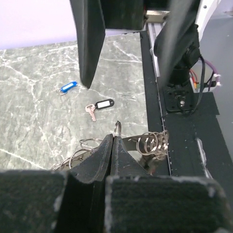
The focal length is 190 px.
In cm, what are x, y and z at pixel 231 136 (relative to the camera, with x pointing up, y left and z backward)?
(-4.0, -23.6, -37.9)

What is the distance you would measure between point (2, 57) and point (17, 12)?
6.22 inches

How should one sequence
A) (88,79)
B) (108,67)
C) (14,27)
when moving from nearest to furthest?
1. (88,79)
2. (108,67)
3. (14,27)

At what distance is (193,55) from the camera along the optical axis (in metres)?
0.36

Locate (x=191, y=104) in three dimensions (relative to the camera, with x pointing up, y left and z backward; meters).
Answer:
(0.028, -0.170, -0.427)

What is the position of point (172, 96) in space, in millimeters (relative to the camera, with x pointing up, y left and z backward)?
(47, -132, -446)

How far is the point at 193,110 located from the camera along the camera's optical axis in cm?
42.2

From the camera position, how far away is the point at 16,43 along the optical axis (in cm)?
72.8

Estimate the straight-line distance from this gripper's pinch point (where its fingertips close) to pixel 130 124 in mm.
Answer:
288

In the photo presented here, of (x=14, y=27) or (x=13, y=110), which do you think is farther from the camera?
(x=14, y=27)

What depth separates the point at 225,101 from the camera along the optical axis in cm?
42.6

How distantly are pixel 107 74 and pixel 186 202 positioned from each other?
528 millimetres

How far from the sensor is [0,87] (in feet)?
1.90

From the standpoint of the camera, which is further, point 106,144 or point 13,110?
point 13,110

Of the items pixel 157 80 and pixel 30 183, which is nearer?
pixel 30 183

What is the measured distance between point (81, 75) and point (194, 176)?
0.973 feet

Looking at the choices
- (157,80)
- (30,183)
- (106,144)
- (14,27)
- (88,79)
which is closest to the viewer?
(30,183)

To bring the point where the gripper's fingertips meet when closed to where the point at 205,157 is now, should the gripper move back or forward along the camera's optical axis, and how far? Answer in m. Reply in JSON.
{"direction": "forward", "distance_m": 0.212}

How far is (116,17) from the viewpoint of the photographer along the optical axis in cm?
18.3

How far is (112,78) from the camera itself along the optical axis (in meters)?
0.53

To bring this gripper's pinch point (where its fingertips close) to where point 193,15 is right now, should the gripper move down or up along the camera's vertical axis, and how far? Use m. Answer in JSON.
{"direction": "up", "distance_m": 0.105}

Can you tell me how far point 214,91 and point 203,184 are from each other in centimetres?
47.3

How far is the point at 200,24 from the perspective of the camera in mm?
347

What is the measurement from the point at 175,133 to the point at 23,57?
55.7 cm

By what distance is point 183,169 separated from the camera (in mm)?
359

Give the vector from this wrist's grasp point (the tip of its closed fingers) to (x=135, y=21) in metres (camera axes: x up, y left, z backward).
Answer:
(0.110, -0.020, -0.033)

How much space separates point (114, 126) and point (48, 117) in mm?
175
